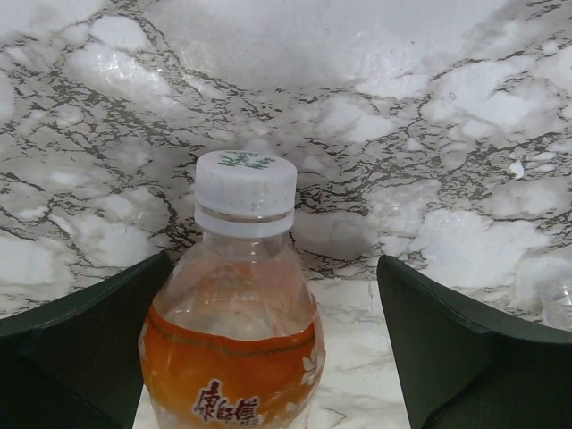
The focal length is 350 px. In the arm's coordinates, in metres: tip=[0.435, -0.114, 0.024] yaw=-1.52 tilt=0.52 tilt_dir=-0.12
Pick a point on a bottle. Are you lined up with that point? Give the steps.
Bottle: at (233, 350)
Spot straight below the gripper: (273, 263)
Error right in the picture ≈ -0.014 m
Error up in the picture ≈ 0.000 m
Picture right, in the arm's axes = (cos(yaw), sin(yaw)) = (cos(-1.52), sin(-1.52)) = (0.051, -0.999)
Picture up, in the arm's axes = (-sin(yaw), cos(yaw)) = (0.999, 0.051)
Move = error right * picture right + error up * picture up = -0.014 * (0.051, -0.999) + 0.000 * (0.999, 0.051) = (-0.001, 0.014) m
New position = tip + move = (0.435, -0.114) + (-0.001, 0.014) = (0.434, -0.100) m
Length of the move = sqrt((-0.001)^2 + 0.014^2) = 0.014 m
Lined up (within 0.02 m)? 0.014 < 0.02, so yes
